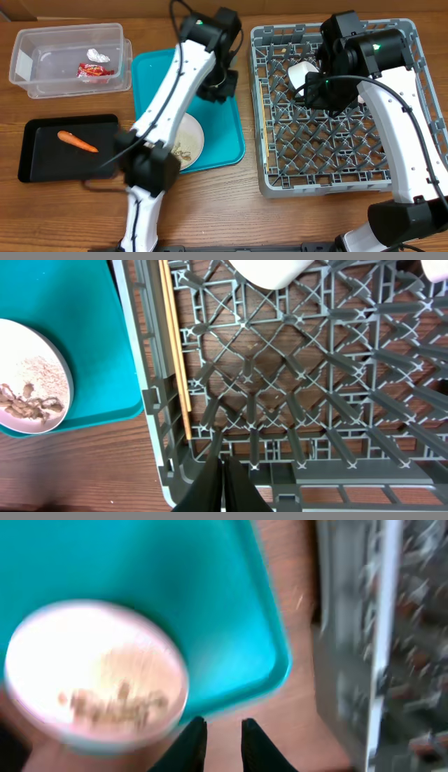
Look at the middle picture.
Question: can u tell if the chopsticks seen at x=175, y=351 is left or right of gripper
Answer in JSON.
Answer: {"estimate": "left"}

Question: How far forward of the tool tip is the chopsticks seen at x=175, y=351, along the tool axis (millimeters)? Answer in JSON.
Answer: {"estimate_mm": 218}

